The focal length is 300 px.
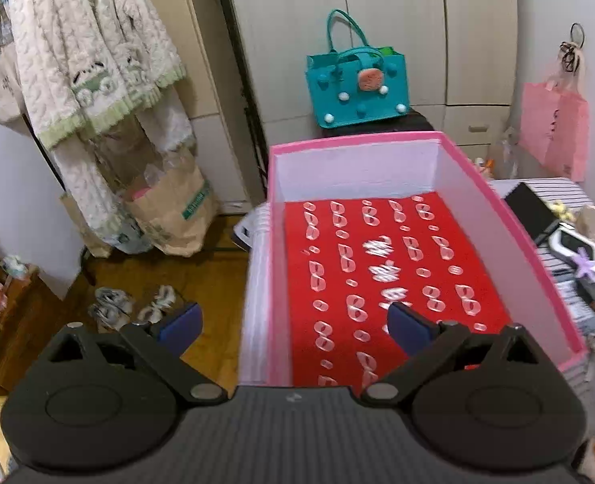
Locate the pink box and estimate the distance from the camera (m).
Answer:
[517, 254], 0.203 m

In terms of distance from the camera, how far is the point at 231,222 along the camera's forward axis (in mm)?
1438

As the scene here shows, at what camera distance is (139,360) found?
72 millimetres

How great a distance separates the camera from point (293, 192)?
357 millimetres

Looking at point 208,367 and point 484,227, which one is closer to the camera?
point 484,227

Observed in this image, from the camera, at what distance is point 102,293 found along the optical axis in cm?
115.1

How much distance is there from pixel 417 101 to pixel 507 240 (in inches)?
37.27

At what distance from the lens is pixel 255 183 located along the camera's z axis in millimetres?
1423

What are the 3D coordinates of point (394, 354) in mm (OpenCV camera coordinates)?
(81, 94, 229)

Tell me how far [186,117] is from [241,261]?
0.644 m

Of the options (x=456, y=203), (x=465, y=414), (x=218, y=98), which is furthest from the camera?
(x=218, y=98)

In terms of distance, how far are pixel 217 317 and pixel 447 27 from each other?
1.363 m

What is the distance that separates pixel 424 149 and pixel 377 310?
20.0cm

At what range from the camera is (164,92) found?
92.3 centimetres

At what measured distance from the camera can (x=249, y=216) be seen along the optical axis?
47.1 centimetres

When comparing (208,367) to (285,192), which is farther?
(208,367)

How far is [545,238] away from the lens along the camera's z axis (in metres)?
0.279

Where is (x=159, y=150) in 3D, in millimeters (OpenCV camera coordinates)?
(-539, -358, 1053)
